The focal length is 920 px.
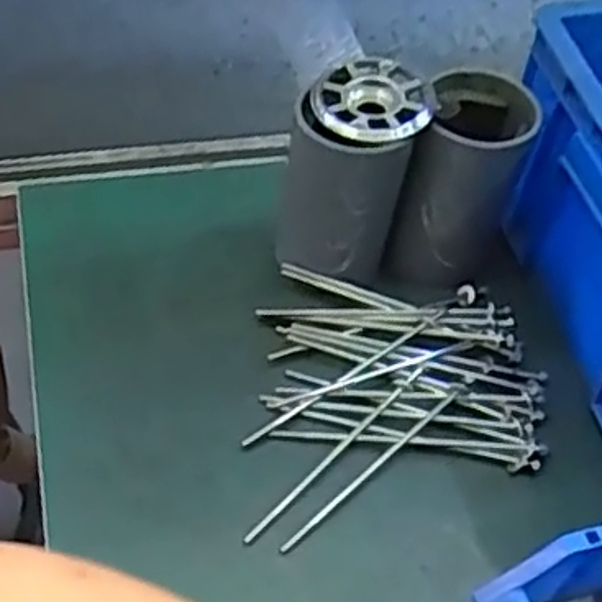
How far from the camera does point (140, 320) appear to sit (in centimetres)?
60.5

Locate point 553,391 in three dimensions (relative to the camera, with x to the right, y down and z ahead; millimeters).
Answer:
(156, 58, 599)

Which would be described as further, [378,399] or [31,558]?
[378,399]

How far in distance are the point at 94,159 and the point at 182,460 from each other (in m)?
0.282

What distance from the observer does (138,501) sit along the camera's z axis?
1.686 ft

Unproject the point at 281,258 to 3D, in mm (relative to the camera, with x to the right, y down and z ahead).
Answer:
(-14, -28, 635)

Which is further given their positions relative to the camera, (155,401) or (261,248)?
(261,248)

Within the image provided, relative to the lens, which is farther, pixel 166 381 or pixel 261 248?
pixel 261 248

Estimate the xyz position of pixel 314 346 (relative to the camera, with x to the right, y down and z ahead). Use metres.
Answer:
(0.008, 0.030, 0.600)

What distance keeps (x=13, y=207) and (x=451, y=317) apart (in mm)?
333

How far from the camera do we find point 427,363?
59.5 centimetres

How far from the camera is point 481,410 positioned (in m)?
0.580

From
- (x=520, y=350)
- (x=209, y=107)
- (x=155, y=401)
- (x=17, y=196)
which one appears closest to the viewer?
(x=155, y=401)

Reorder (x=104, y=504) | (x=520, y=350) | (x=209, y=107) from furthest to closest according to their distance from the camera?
(x=209, y=107)
(x=520, y=350)
(x=104, y=504)

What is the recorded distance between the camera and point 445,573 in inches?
20.54

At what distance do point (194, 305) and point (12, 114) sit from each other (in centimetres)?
39.8

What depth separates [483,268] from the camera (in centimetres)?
66.3

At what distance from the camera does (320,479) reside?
0.536 m

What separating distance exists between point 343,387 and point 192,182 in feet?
0.731

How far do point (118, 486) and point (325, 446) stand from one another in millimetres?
127

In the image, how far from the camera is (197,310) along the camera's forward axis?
2.013ft

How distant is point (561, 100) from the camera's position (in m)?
0.598

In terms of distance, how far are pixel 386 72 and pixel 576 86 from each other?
0.111m
